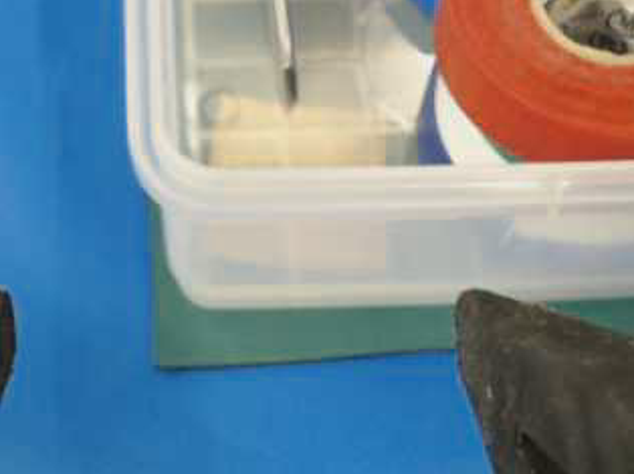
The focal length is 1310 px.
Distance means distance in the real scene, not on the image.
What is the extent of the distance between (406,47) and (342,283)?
0.089m

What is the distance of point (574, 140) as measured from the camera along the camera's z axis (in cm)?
29.4

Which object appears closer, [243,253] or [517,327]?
[517,327]

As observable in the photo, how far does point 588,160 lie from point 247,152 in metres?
0.106

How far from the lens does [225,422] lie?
0.331 meters

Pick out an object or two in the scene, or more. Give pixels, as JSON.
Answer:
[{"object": "box", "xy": [418, 243]}]

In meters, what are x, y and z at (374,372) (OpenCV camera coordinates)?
(0.015, 0.035, 0.341)

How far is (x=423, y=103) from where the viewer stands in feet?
1.166

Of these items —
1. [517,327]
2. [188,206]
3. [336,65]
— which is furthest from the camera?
[336,65]

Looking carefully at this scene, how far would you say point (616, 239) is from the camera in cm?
32.6

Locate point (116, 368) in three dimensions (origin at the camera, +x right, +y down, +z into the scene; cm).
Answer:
(-5.2, 3.4, 33.6)

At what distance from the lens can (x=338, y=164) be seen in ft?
1.206

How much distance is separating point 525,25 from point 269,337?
0.104 metres

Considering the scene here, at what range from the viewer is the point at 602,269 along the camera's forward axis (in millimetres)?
342

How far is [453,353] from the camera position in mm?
346

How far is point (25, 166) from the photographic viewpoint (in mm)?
363

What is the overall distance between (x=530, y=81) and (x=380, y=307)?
82 mm
